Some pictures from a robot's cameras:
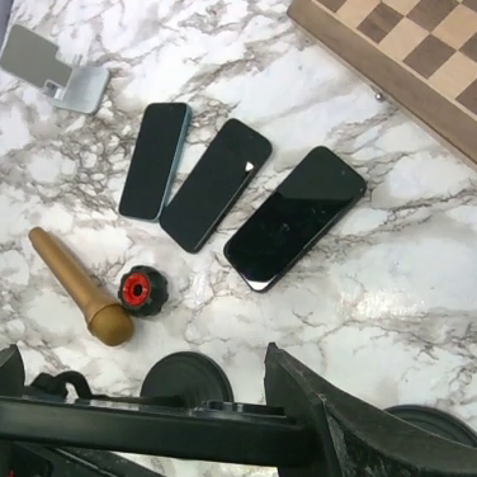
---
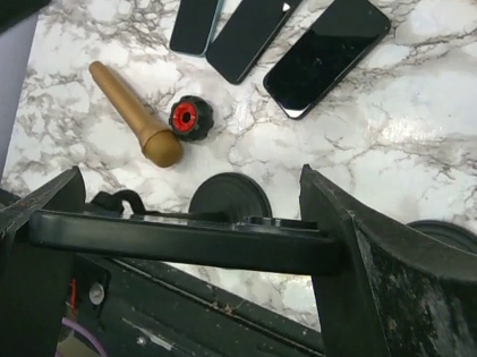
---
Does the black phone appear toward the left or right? right
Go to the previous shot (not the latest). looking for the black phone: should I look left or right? right
